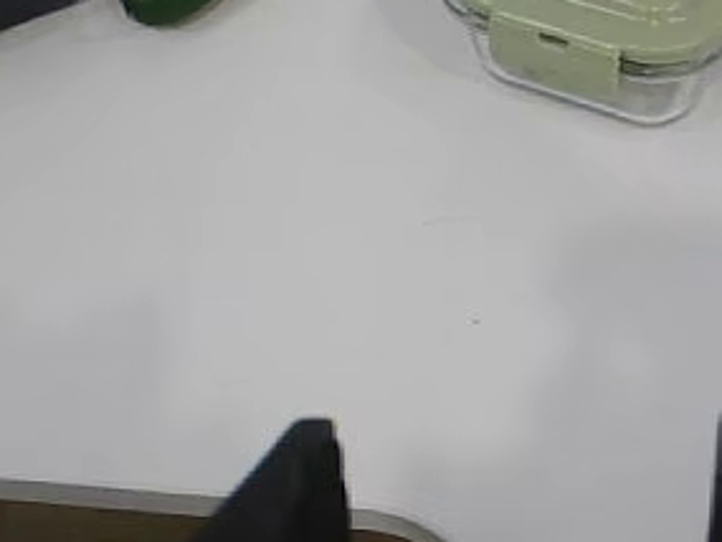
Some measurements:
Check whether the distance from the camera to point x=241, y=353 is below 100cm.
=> Yes.
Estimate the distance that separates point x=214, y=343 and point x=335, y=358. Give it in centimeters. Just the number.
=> 4.1
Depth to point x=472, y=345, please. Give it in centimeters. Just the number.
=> 40.2
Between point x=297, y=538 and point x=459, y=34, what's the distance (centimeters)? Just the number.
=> 40.2
